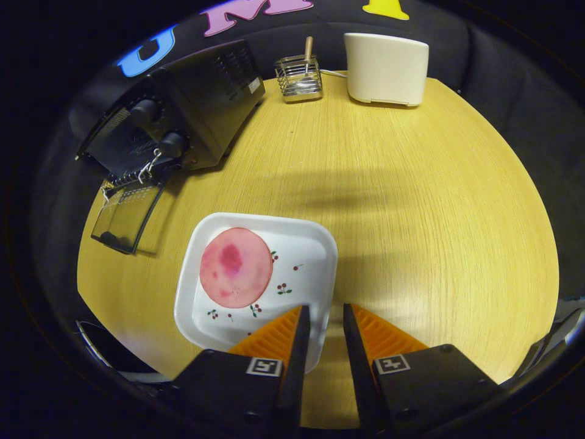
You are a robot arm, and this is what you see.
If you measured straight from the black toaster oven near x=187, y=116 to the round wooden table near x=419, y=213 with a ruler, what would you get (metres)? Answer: 0.295 m
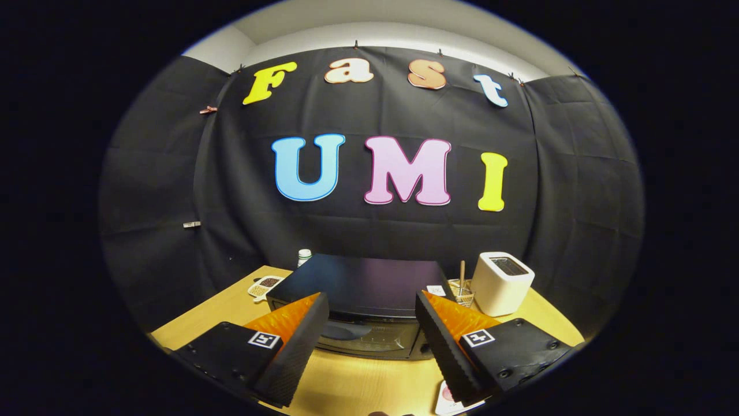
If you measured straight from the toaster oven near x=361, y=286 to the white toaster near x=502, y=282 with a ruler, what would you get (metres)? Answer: 0.369 m
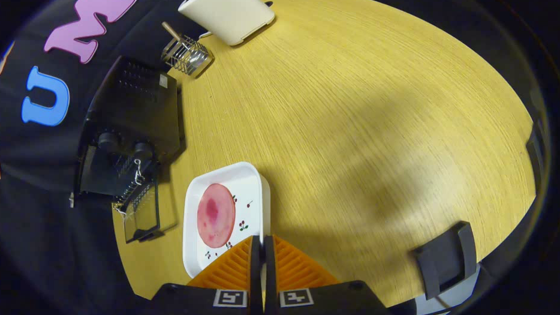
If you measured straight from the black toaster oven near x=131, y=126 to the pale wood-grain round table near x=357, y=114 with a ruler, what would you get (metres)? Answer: 0.306 m
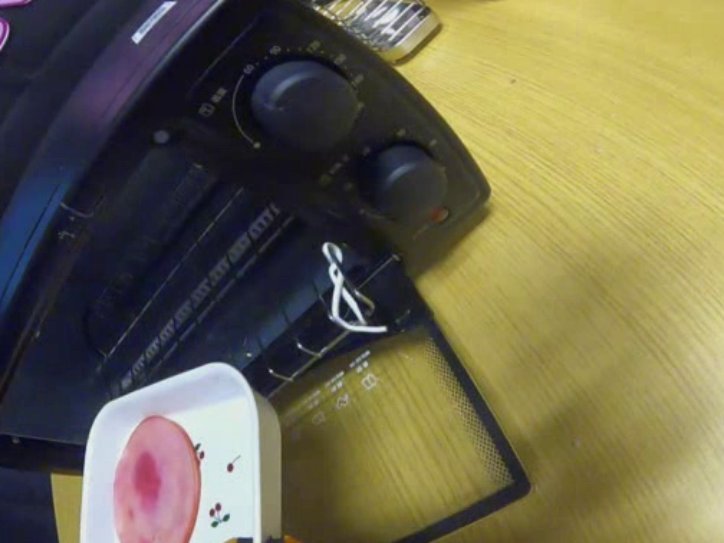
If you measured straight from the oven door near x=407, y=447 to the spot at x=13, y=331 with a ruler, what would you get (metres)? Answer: 0.207 m
